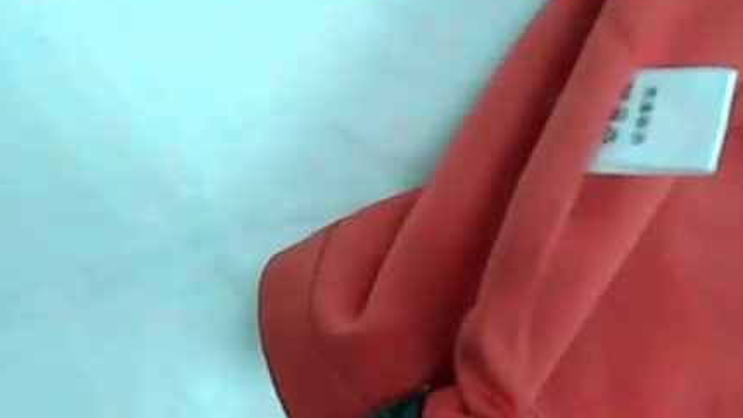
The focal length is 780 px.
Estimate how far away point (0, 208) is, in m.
0.15
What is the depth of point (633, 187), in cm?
13.0
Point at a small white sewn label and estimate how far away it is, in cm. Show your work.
Position in the image: (664, 121)
Edges: (609, 120), (728, 120)
Size in pixels = 728 − 609 = 119 px
Physical size ≈ 1.9 cm
Depth = focal length × physical size / size in pixels = 780 × 1.9 / 119 = 12.5 cm
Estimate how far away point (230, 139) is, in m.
0.14
